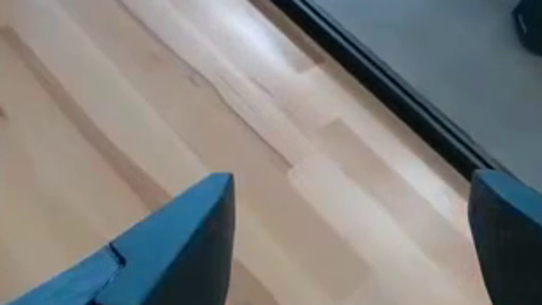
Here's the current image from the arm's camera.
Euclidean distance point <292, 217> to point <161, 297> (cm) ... 35
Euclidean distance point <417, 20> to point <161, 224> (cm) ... 220
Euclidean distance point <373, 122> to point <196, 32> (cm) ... 17
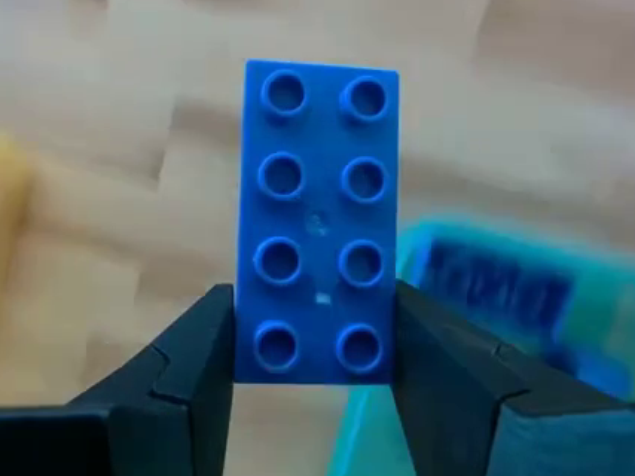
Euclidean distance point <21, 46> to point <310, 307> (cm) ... 22
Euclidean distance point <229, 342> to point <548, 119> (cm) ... 19
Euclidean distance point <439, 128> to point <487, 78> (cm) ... 3
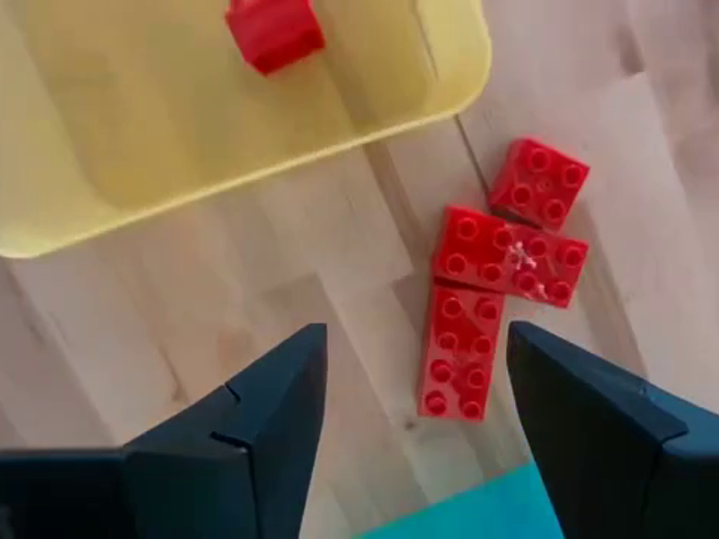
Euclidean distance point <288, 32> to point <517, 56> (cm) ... 10
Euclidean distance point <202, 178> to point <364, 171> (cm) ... 7
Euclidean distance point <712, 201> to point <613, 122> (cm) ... 6
